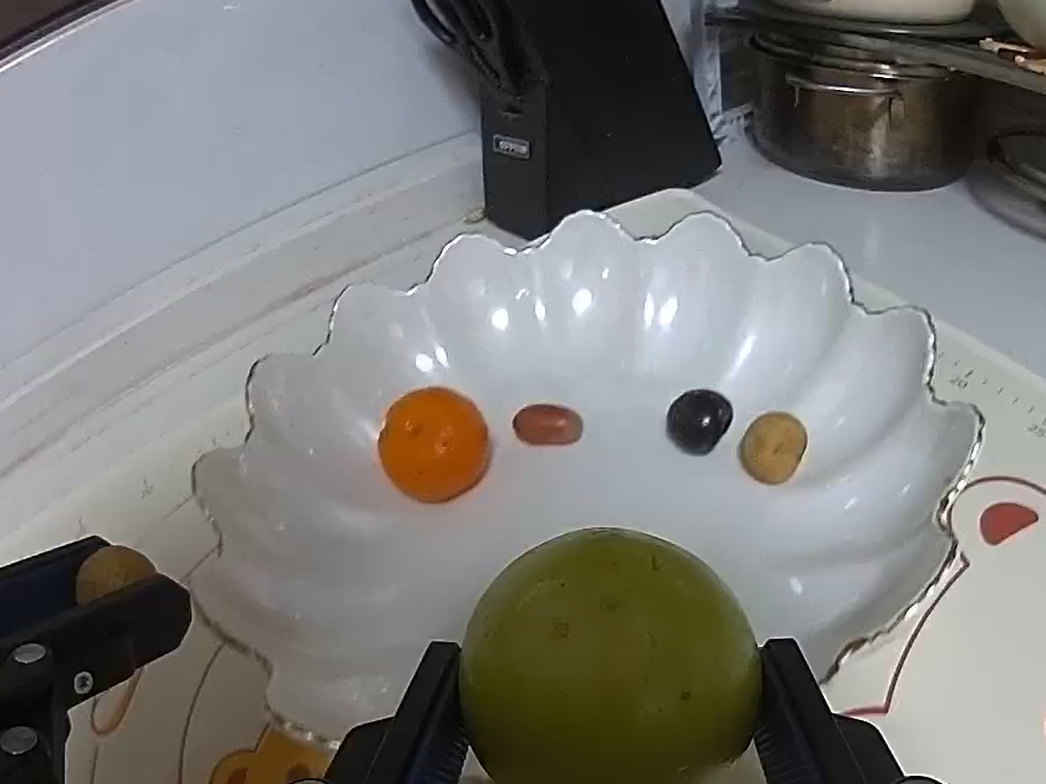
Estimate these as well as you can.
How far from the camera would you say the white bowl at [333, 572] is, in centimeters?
27.4
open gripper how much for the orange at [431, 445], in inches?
1.9
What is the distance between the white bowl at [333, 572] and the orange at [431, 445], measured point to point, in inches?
2.6
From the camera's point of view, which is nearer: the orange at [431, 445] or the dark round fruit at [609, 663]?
dark round fruit
